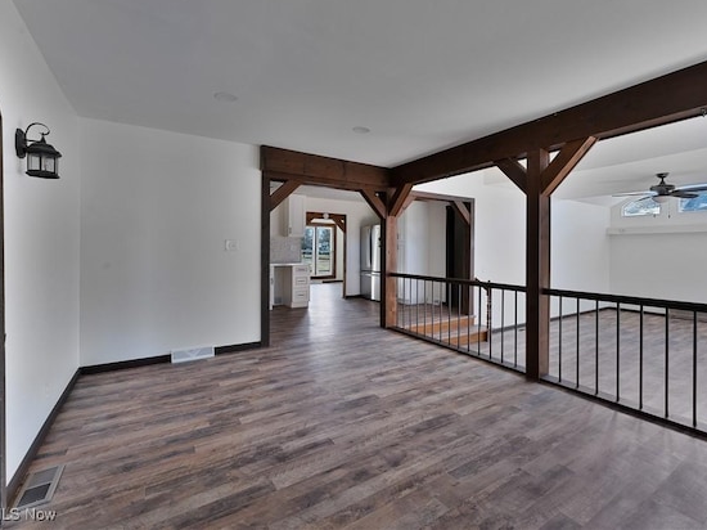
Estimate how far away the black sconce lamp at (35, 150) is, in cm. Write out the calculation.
Opposite edges: (29, 123), (56, 179)
True size ≈ 35.3 cm
Apparent size = √((56 - 29)² + (179 - 123)²) = 62 px
Focal length ≈ 360 px
Depth = focal length · true size / apparent size = 360 · 35.3 / 62 = 205.0 cm
